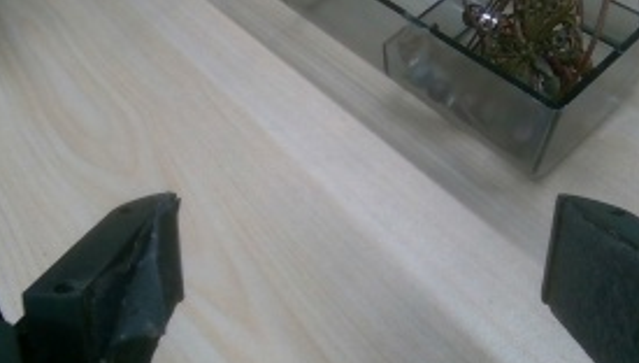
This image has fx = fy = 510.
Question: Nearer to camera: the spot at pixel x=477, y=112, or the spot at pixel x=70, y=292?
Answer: the spot at pixel x=70, y=292

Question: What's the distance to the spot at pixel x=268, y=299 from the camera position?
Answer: 15.7 centimetres

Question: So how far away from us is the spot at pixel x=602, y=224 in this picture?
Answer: 8.3 centimetres

